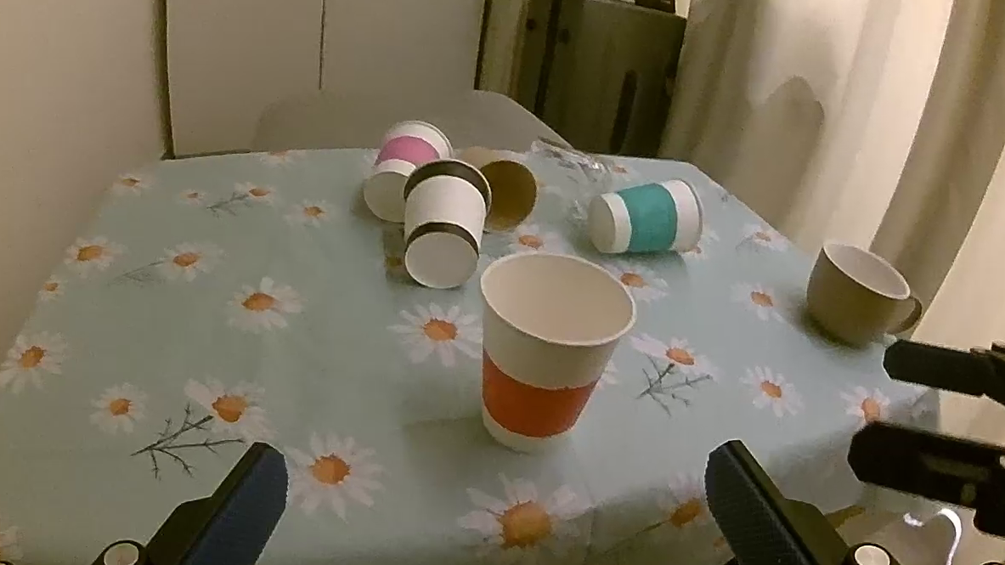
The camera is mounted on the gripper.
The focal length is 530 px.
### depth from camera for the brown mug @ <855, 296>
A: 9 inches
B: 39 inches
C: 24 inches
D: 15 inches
D

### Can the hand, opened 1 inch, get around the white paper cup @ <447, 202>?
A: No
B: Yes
A

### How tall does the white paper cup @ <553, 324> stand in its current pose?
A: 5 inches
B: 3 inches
B

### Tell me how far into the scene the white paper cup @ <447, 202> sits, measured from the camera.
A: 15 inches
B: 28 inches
A

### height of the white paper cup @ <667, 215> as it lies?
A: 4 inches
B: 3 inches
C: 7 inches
B

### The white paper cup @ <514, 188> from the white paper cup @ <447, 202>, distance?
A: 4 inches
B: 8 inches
A

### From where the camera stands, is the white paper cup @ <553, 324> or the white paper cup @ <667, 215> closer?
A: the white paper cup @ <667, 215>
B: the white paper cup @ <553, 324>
B

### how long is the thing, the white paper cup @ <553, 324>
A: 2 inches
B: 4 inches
B

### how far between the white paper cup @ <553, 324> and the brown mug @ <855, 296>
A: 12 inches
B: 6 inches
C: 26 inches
A

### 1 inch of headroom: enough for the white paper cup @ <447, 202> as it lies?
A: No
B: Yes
A

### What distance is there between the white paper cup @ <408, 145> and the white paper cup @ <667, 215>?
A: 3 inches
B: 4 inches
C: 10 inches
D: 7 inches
C

